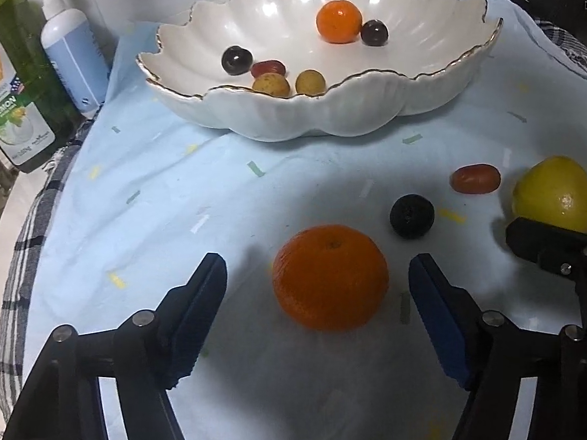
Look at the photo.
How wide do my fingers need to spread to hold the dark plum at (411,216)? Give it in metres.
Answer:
Around 0.022 m
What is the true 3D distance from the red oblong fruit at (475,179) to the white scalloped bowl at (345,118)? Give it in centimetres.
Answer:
Around 8.1 cm
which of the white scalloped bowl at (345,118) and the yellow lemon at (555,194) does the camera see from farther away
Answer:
The white scalloped bowl
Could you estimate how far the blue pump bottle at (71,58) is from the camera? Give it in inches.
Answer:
Around 9.1 in
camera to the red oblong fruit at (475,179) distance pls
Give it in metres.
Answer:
Around 0.156 m
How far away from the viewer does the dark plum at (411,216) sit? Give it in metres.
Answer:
Around 0.145 m
